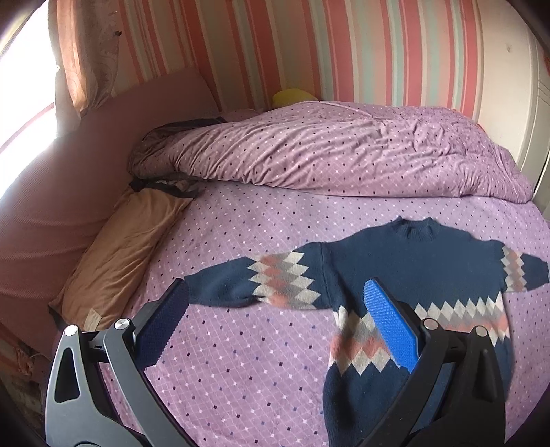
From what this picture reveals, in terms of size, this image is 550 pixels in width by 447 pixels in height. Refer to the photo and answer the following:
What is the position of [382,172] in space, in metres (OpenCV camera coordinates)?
(0.362, -0.162, 0.637)

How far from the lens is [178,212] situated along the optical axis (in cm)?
77.3

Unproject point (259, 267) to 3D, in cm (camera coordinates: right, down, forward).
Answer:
(-4.0, 12.1, 54.0)

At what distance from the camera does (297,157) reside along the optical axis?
705 millimetres

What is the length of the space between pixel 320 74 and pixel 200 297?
1489 millimetres

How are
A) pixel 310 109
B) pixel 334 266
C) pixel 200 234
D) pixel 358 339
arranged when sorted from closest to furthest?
pixel 358 339 → pixel 334 266 → pixel 200 234 → pixel 310 109

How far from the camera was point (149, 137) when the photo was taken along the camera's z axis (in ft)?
2.886

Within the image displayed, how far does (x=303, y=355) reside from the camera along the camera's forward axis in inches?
14.96

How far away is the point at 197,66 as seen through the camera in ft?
4.247

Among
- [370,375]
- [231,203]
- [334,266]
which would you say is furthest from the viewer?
[231,203]

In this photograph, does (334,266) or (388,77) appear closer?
(334,266)

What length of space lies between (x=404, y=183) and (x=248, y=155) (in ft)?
1.836

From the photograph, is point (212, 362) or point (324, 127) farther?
point (324, 127)

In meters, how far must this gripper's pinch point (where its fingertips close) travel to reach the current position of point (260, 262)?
0.431

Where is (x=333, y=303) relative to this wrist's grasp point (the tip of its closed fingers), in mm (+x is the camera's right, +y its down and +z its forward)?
(132, 151, 309)

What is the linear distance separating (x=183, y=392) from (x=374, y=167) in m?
0.844

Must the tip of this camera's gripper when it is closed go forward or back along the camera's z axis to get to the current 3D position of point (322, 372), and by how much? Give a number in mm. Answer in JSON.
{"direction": "forward", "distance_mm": 213}

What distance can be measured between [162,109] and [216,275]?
1.070 m

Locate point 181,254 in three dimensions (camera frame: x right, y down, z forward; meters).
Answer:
(-0.303, 0.111, 0.641)

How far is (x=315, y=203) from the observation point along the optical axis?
711mm

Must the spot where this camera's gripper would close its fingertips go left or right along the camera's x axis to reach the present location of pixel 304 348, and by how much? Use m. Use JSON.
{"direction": "right", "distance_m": 0.062}

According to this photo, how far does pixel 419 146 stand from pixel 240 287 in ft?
2.690

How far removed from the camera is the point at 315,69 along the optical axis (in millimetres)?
1183

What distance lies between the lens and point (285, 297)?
1.522 feet

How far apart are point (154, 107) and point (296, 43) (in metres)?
1.012

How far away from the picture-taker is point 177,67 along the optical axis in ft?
3.885

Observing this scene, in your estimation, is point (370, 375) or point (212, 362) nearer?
point (370, 375)
